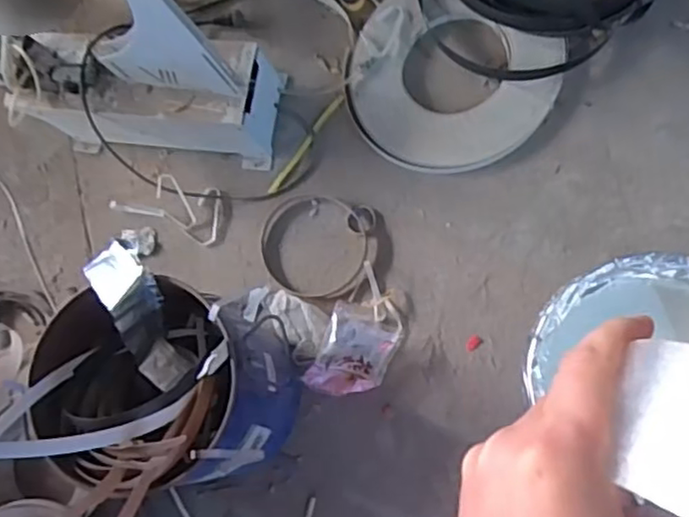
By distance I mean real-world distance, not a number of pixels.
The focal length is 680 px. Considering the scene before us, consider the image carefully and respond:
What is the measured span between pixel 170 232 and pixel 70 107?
0.949ft

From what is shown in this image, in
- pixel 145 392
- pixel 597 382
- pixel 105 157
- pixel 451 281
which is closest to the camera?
pixel 597 382

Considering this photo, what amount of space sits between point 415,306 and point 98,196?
0.71m

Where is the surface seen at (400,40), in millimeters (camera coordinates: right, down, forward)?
(107, -416, 1321)

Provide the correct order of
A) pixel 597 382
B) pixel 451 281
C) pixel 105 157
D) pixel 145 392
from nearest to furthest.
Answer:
pixel 597 382 → pixel 145 392 → pixel 451 281 → pixel 105 157

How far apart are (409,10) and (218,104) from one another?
1.386ft

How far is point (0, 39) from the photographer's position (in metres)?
1.21

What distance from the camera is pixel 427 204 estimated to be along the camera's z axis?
1257 mm

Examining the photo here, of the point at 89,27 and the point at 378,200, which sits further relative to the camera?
the point at 89,27

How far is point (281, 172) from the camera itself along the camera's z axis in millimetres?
1338

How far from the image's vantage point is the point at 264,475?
1200mm

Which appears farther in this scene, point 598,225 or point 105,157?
point 105,157

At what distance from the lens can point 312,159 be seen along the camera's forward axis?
1.33 meters

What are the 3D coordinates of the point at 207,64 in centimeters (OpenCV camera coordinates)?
(-21.4, -30.2, 108.4)

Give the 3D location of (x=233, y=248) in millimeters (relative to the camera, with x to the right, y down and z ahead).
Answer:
(-215, -19, 1324)

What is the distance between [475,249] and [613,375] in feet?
3.36

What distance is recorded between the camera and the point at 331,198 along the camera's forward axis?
4.270 ft

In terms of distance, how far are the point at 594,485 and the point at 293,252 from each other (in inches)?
44.18

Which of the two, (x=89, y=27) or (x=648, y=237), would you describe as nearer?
(x=648, y=237)

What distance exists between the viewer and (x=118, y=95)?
4.237ft

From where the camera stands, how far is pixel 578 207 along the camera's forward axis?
1.19 metres

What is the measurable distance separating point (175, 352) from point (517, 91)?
2.495ft

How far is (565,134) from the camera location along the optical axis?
1226mm
